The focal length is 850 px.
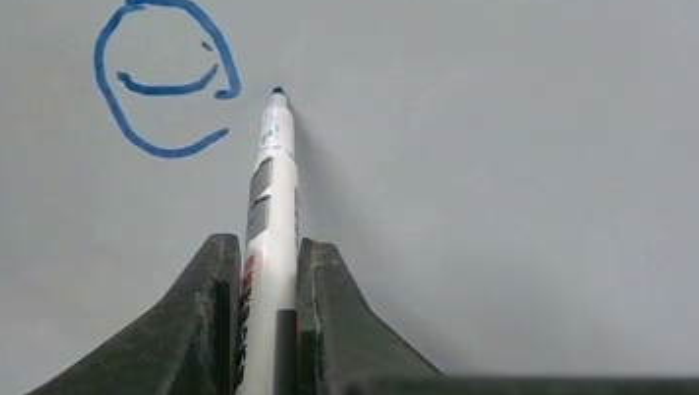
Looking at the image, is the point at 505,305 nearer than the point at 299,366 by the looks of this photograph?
No

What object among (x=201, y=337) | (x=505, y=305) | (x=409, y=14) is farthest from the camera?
(x=505, y=305)

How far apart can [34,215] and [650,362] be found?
0.582ft

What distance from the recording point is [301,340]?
0.12m

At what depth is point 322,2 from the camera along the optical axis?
201mm

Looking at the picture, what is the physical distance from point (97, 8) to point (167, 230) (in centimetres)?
6.2

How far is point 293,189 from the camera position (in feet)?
0.56

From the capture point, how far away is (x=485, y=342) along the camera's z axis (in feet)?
0.81

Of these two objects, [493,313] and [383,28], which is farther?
[493,313]

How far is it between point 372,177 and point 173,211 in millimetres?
54

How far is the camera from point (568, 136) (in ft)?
0.71

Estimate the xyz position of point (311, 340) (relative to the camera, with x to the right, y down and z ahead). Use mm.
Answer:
(-5, 18, 107)

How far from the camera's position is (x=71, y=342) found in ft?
0.81

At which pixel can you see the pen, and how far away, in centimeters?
[271,171], 17.5 centimeters

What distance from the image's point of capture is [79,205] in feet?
0.74

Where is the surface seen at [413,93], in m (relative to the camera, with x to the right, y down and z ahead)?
(0.016, -0.026, 0.211)

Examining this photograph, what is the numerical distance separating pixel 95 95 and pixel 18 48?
2.2 centimetres

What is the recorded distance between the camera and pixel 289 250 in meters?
0.15
